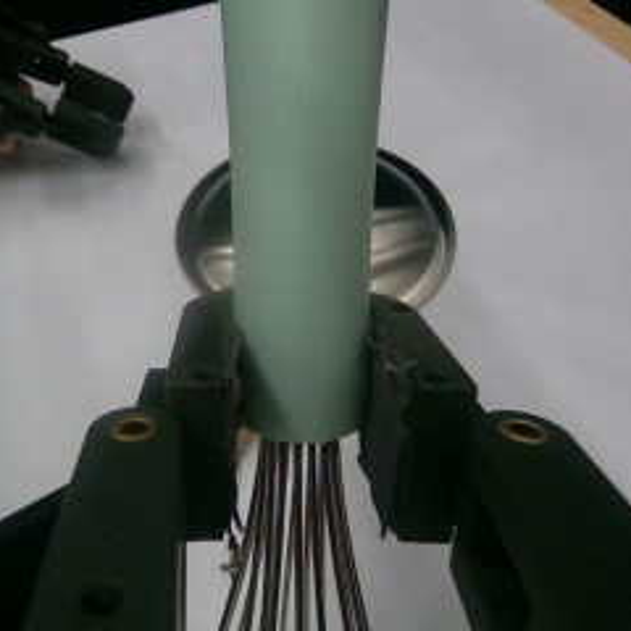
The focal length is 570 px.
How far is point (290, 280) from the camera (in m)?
0.086
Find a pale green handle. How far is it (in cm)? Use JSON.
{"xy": [303, 46], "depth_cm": 7.6}
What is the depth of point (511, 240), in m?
0.294
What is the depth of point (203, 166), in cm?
35.0
